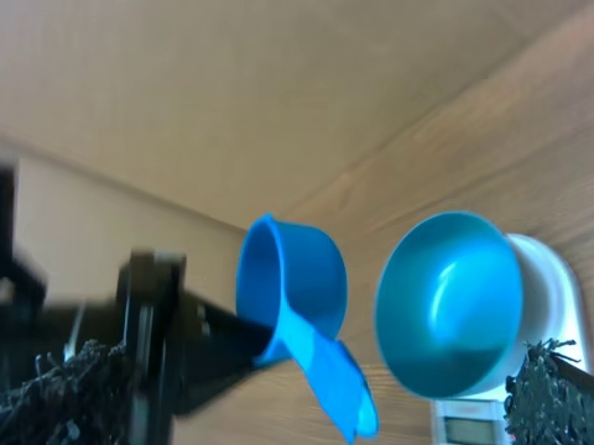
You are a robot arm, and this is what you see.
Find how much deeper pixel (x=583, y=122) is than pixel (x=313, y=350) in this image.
21.3 cm
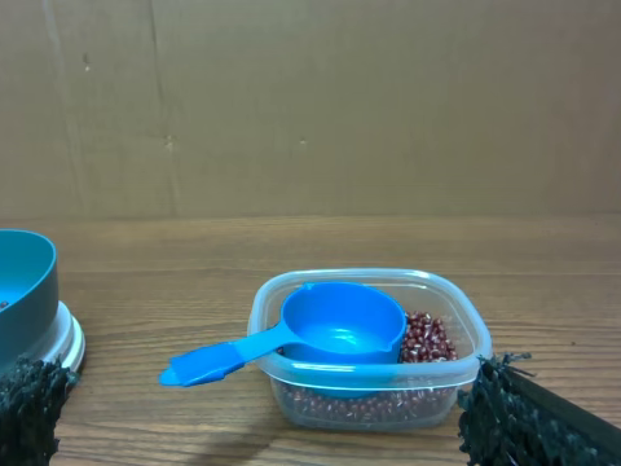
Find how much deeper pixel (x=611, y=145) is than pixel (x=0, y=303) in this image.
25.2 cm
